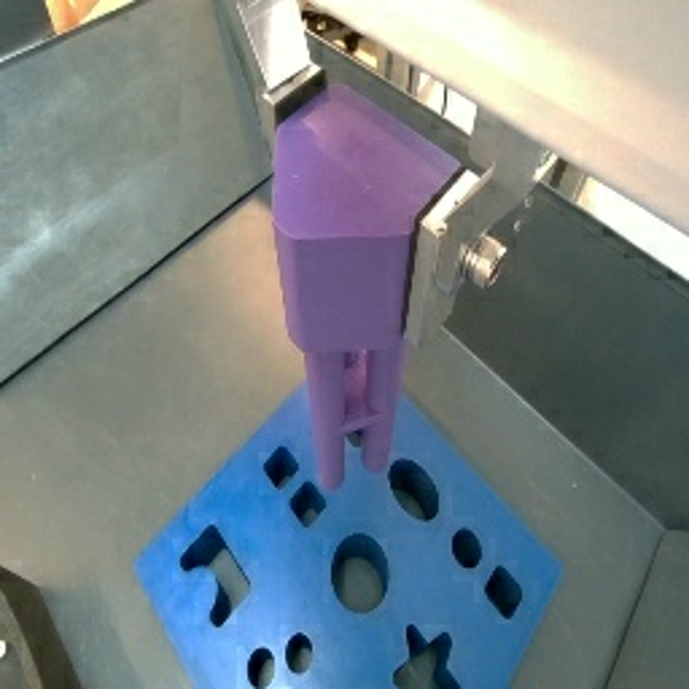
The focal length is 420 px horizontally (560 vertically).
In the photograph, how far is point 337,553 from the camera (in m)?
0.319

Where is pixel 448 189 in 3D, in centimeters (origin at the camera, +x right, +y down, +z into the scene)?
(3.0, -3.1, 11.3)

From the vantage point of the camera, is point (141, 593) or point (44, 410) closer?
point (141, 593)

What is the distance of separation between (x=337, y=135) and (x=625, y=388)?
1.104 feet

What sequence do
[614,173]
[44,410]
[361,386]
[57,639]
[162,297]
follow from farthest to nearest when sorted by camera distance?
[162,297]
[44,410]
[57,639]
[361,386]
[614,173]

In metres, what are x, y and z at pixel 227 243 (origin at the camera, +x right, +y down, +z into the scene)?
(-0.136, -0.094, 0.520)

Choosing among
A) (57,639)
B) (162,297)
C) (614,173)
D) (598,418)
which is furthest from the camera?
(162,297)

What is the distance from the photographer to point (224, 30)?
52.1 cm

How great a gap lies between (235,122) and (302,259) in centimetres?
48.8

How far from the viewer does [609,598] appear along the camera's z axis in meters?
0.344

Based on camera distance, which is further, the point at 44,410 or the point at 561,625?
the point at 44,410

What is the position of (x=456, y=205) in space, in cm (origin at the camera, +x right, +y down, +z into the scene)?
(3.0, -2.6, 10.5)

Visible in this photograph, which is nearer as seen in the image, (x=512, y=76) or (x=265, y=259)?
(x=512, y=76)

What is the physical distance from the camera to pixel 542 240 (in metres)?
0.356

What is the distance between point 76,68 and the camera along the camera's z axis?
420mm

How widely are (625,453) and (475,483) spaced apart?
0.495ft

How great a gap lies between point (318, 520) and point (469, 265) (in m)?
0.245

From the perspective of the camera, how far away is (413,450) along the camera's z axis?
1.139 ft

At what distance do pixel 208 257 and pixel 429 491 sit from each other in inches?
13.03

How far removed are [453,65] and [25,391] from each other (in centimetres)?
48.9

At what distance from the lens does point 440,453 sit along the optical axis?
34.7cm

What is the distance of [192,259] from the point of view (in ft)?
1.666

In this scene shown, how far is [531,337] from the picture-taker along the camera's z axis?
39.7cm
